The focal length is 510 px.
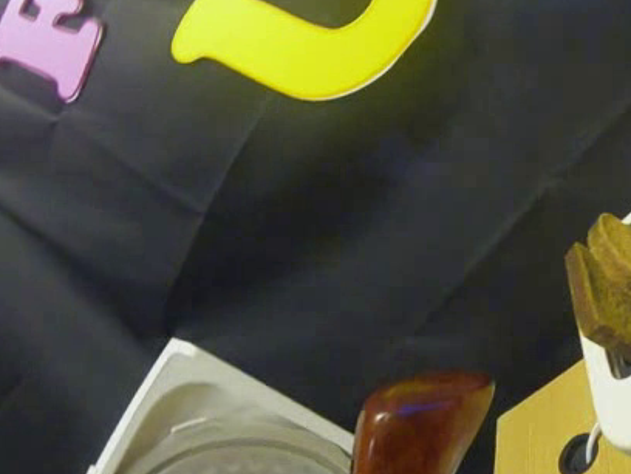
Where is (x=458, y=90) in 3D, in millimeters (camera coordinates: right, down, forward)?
(176, -228, 614)

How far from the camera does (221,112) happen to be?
0.736 metres

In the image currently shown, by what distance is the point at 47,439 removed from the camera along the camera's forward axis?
717 mm

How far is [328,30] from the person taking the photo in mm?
634

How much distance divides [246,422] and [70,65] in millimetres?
866

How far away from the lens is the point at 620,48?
1.675 feet

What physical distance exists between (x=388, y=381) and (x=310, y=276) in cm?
24.3

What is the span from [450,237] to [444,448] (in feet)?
2.049

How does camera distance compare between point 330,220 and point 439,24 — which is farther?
point 330,220

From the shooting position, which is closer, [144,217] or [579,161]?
[579,161]

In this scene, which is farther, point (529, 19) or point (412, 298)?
point (412, 298)

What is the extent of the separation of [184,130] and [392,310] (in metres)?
0.467

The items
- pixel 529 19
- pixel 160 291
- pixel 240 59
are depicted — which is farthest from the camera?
pixel 160 291

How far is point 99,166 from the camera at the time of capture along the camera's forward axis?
86.4cm

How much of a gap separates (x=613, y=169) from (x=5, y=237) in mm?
1201

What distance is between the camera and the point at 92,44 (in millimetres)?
780

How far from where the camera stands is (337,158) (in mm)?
699

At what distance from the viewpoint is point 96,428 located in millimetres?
768

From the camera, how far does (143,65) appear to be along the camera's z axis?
75.6 centimetres

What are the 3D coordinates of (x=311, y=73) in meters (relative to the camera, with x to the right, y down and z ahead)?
(-0.013, -0.264, 0.665)

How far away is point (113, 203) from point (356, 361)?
1.827ft

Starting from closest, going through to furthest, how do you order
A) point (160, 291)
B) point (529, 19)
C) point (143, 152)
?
point (529, 19)
point (143, 152)
point (160, 291)

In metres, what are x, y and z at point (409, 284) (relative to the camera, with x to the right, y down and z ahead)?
(0.139, 0.079, 0.726)
